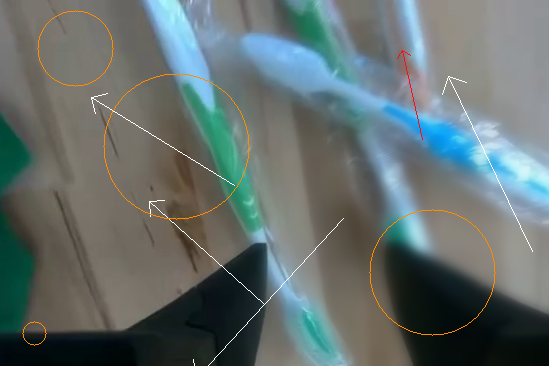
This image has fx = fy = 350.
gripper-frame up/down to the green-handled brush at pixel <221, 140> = Up 0.028m
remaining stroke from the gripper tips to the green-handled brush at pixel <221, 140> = 0.036m
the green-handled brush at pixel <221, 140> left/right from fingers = Left 0.040m
